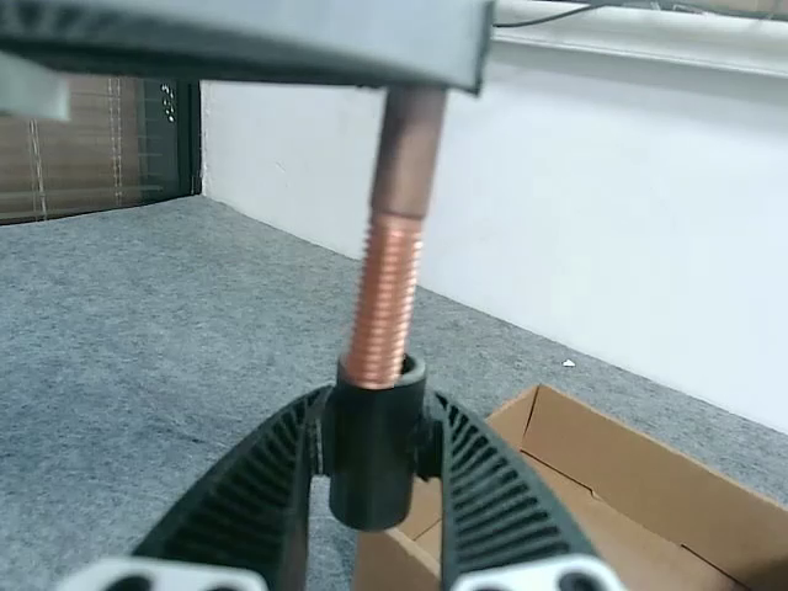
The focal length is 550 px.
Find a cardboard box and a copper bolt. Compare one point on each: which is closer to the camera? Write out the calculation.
Cardboard box: at (674, 526), depth ≈ 29.6 cm
Copper bolt: at (414, 110), depth ≈ 9.4 cm
Comparison: 9.4 < 29.6
Answer: copper bolt
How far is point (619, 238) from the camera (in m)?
0.451
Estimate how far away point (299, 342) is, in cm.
44.5
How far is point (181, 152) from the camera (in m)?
0.739
